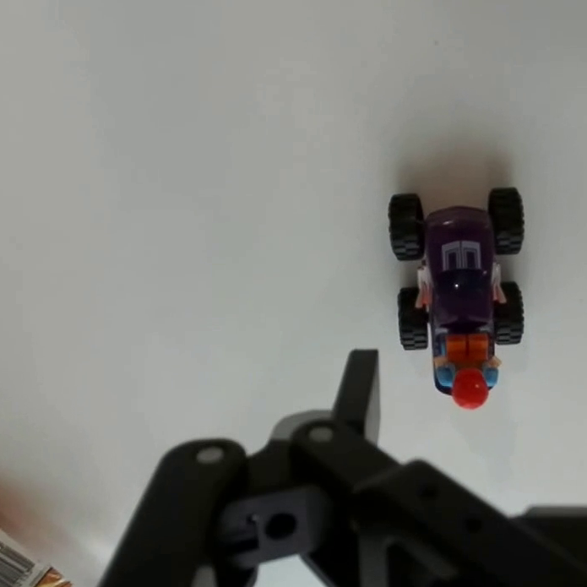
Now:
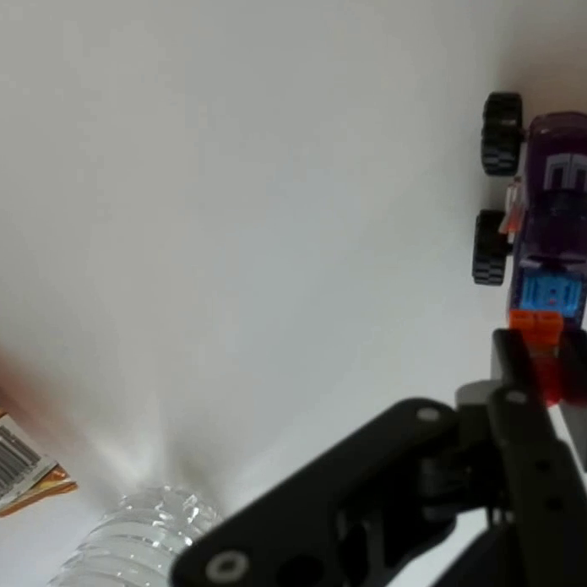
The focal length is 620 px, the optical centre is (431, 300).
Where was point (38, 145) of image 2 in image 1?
[9, 283]
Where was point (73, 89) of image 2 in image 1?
[37, 232]
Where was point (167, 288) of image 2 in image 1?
[137, 390]
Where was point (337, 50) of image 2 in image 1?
[262, 175]
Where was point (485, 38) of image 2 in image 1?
[382, 152]
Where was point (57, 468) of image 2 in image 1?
[51, 571]
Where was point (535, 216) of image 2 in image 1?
[439, 293]
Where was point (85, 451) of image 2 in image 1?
[75, 551]
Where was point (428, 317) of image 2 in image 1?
hidden
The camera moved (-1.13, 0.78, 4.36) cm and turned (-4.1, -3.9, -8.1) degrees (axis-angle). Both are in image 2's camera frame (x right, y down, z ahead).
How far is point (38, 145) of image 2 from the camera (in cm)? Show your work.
Same point in image 1: (9, 283)
Lens distortion: small
Without the rotation = (9, 283) rotated by (4.1, 3.9, 8.1) degrees = (74, 186)
Shift in y = 186 - 145 = 41 px
Pixels from centre = 186 - 300 = -114 px
Depth = (focal length * move down - pixels from centre * move ahead) / shift = (620 * 0.78 - (-114) * 4.36) / 41 = (483.6 - (-497.04)) / 41 = 980.64 / 41 = 23.9 cm
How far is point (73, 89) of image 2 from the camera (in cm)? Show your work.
Same point in image 1: (37, 232)
Lens distortion: small
Without the rotation = (37, 232) rotated by (4.1, 3.9, 8.1) degrees = (105, 140)
Shift in y = 140 - 89 = 51 px
Pixels from centre = 140 - 300 = -160 px
Depth = (focal length * move down - pixels from centre * move ahead) / shift = (620 * 0.78 - (-160) * 4.36) / 51 = (483.6 - (-697.6)) / 51 = 1181.2 / 51 = 23.2 cm
